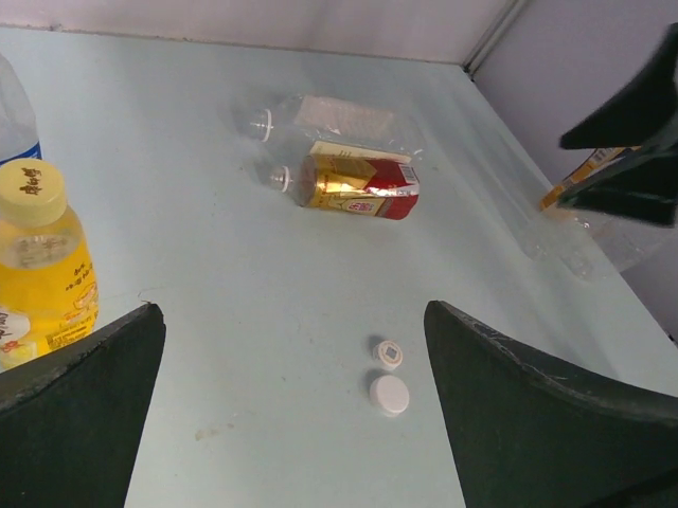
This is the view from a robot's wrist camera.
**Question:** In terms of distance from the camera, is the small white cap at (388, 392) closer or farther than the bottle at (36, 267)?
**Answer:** farther

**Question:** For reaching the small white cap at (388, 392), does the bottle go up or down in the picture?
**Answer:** down

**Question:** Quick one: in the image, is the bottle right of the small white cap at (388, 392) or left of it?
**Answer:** left

